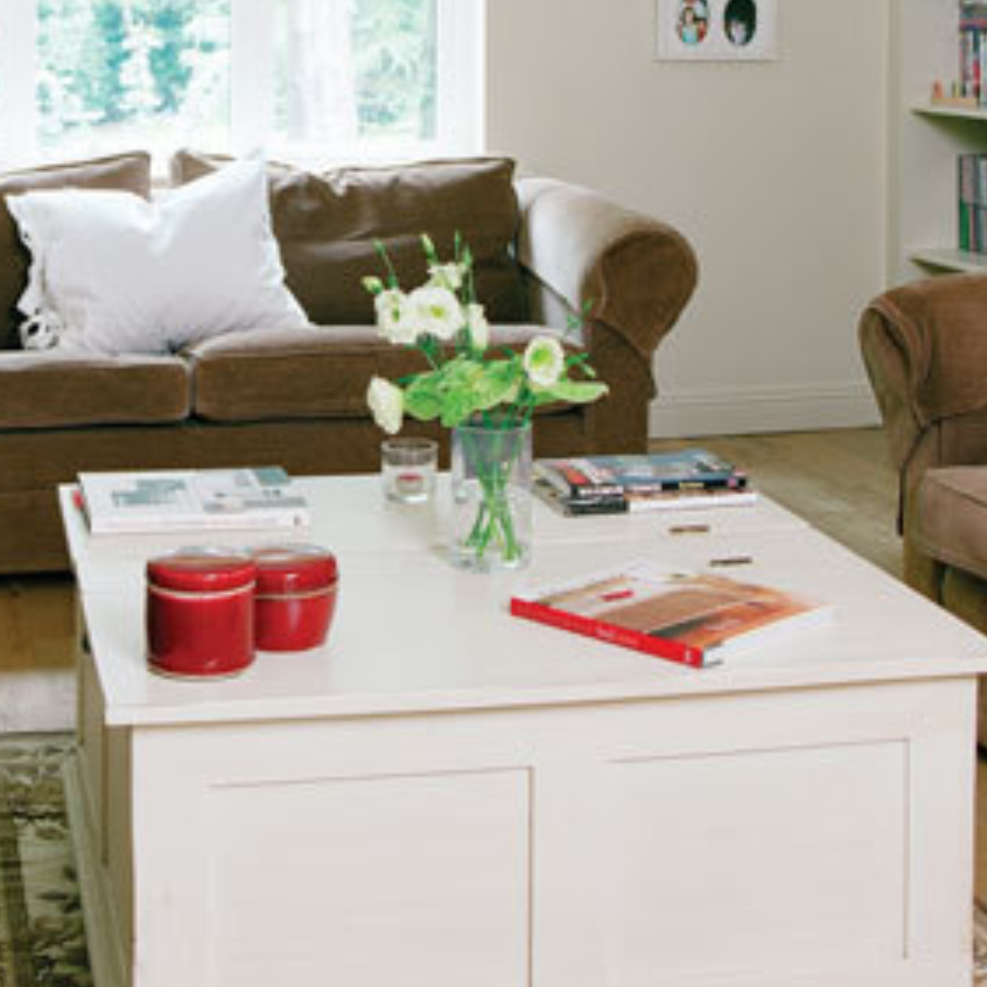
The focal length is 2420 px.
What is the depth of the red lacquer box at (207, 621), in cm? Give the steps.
Opposite edges: (198, 550), (198, 678)
Physical size ≈ 13.1 cm
Size in pixels = 678 - 550 = 128 px
Depth = focal length · physical size / size in pixels = 2420 · 13.1 / 128 = 247.7 cm
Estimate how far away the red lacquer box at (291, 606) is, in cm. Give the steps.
Opposite edges: (297, 546), (297, 653)
Physical size ≈ 11.4 cm
Size in pixels = 653 - 546 = 107 px
Depth = focal length · physical size / size in pixels = 2420 · 11.4 / 107 = 257.8 cm
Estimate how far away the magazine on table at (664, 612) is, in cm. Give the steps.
Opposite edges: (510, 614), (818, 608)
Physical size ≈ 34.0 cm
Size in pixels = √((818 - 510)² + (614 - 608)²) = 308 px
Depth = focal length · physical size / size in pixels = 2420 · 34.0 / 308 = 267.1 cm
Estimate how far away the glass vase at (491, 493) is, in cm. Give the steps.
Opposite edges: (491, 417), (491, 571)
Physical size ≈ 18.8 cm
Size in pixels = 571 - 417 = 154 px
Depth = focal length · physical size / size in pixels = 2420 · 18.8 / 154 = 295.4 cm
